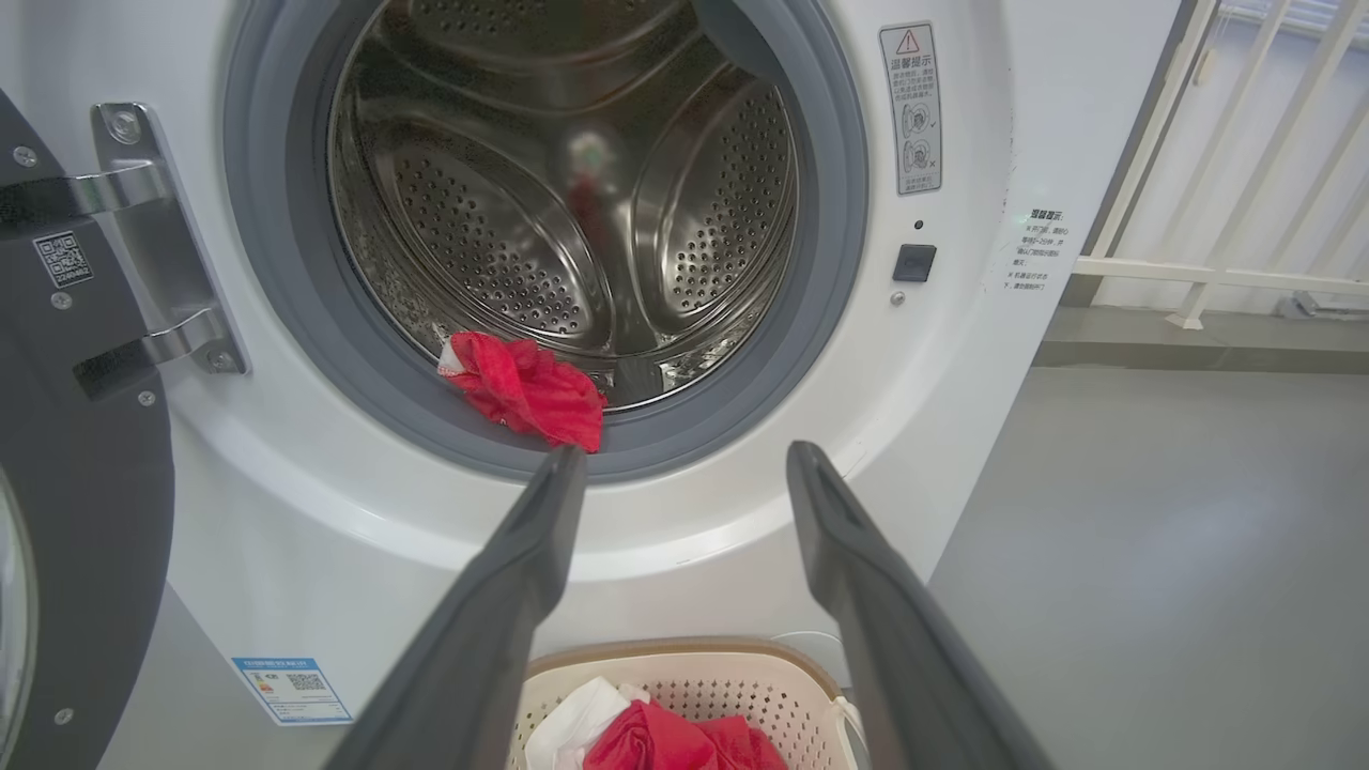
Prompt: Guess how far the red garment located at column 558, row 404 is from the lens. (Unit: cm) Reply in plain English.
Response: The red garment located at column 558, row 404 appears at a camera distance of 37.4 cm.

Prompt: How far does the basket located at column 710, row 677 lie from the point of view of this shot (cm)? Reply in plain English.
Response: From where the picture was taken, the basket located at column 710, row 677 is about 46.5 cm away.

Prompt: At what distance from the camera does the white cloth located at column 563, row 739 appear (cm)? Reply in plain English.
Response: In this image, the depth of the white cloth located at column 563, row 739 is roughly 40.9 cm.

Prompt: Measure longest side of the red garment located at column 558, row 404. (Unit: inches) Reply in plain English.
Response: The overall length of the red garment located at column 558, row 404 works out to 4.3 in.

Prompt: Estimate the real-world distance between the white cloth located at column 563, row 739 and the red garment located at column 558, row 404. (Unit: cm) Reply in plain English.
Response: Straight-line distance, the white cloth located at column 563, row 739 to the red garment located at column 558, row 404: 26.8 cm.

